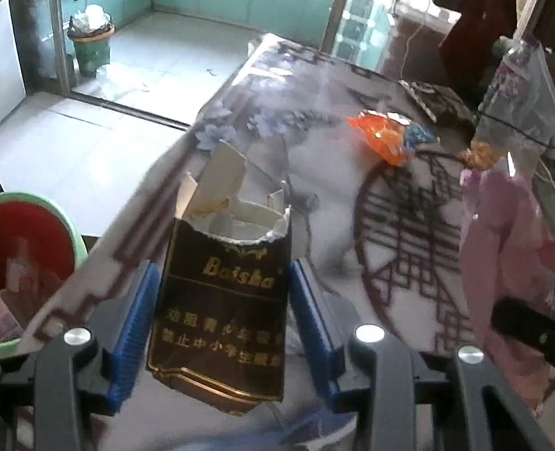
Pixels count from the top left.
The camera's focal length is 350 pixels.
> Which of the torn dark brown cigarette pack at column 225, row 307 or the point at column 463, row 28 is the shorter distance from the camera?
the torn dark brown cigarette pack at column 225, row 307
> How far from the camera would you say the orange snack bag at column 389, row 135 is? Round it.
47 cm or so.
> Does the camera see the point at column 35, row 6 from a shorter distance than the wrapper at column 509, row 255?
no
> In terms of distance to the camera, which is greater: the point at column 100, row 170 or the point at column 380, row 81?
The more distant is the point at column 100, row 170.
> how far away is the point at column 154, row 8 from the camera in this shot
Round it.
That's 236 cm.
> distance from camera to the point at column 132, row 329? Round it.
The camera is 8 cm from the point at column 132, row 329.
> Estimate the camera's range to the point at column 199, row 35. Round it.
It's roughly 220 cm from the lens.
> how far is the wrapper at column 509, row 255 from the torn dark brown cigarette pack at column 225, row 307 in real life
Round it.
Looks like 14 cm.
